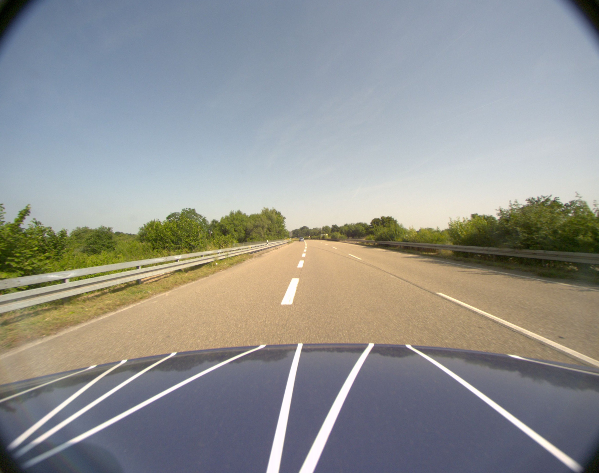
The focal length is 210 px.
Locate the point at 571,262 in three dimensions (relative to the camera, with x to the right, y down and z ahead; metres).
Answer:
(8.38, 0.74, 6.50)

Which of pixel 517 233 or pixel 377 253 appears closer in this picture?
pixel 517 233

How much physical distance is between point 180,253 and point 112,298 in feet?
24.6

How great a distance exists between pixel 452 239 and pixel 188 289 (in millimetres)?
13917

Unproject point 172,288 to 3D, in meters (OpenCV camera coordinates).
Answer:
(-4.36, 1.67, 7.14)

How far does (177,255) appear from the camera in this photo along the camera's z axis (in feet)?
38.9

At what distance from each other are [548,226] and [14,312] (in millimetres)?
14437

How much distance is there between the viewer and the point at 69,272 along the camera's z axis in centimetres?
766

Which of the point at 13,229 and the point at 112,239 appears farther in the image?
the point at 112,239

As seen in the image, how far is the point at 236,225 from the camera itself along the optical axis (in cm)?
6050

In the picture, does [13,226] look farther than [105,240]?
No

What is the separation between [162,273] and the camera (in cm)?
753

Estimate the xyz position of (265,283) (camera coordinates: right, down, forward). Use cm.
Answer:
(-131, 164, 779)

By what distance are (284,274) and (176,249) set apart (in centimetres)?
821

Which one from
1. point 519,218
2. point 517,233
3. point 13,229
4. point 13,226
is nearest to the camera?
point 13,229

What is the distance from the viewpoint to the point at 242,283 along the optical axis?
26.0 feet

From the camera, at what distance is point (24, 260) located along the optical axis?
5770 mm

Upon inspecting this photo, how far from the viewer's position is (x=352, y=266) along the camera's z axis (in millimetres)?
11128

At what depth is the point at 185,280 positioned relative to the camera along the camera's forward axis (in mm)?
8483

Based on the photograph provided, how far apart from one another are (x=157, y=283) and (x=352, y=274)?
25.8 ft

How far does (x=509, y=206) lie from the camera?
30.3 feet

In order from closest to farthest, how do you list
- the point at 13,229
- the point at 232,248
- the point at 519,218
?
the point at 13,229, the point at 519,218, the point at 232,248

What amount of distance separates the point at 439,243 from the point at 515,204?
575cm
